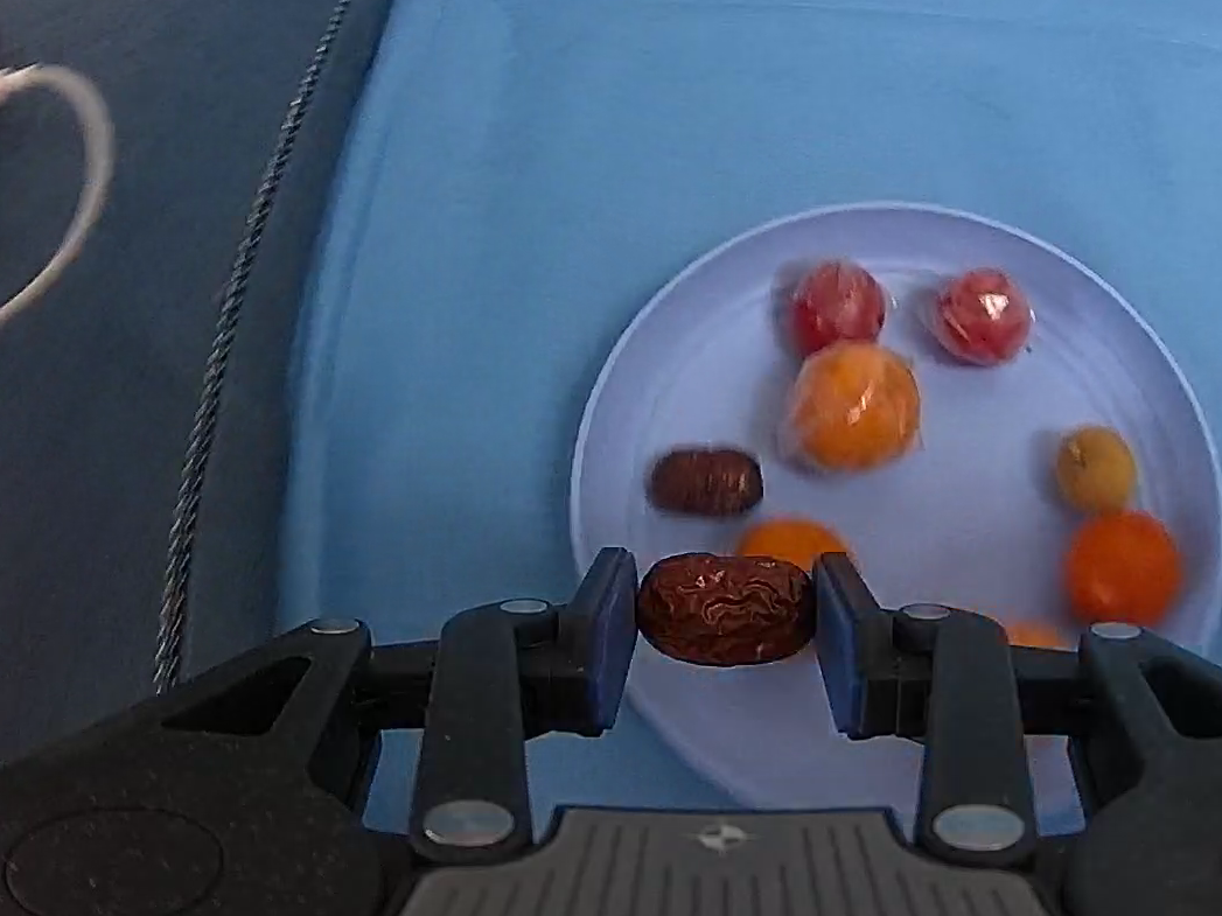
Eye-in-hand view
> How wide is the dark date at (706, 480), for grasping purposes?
0.021 m
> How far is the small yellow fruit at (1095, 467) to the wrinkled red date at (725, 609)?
0.162 m
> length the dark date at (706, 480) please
0.034 m
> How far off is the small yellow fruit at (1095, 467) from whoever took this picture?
0.249 m
